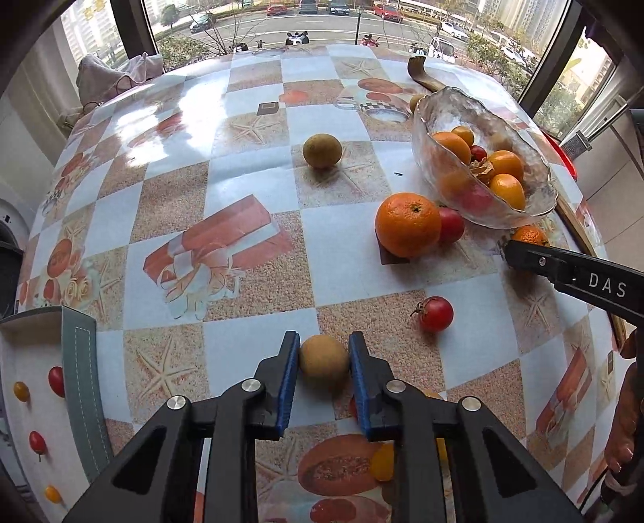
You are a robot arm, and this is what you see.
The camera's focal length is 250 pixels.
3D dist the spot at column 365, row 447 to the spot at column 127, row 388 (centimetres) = 15
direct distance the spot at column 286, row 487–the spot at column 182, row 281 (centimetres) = 14
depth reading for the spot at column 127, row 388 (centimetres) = 11
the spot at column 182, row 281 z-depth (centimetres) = 14
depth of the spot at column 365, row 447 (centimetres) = 11
